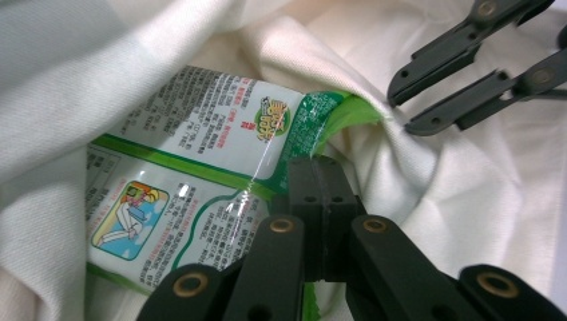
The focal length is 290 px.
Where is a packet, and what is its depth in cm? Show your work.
Pixel: (187, 175)
Edge pixels: (93, 272), (279, 87)
Apparent span = sqrt((279 - 93)^2 + (272 - 87)^2) = 262 px
Physical span: about 11.2 cm
Distance = focal length * physical span / apparent span = 290 * 11.2 / 262 = 12.4 cm
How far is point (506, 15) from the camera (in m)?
0.11
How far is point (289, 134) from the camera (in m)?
0.13
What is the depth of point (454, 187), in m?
0.11
